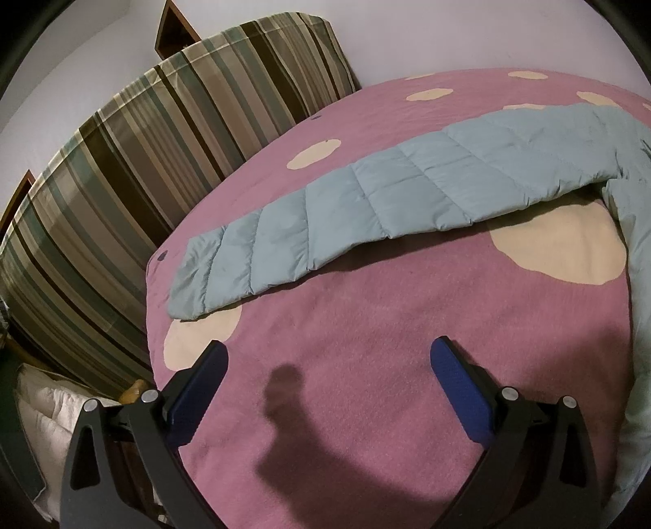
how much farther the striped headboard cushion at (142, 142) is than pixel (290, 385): 31.4 centimeters
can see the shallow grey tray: no
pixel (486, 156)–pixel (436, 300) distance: 13.4 centimeters
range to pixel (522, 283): 9.6 centimeters
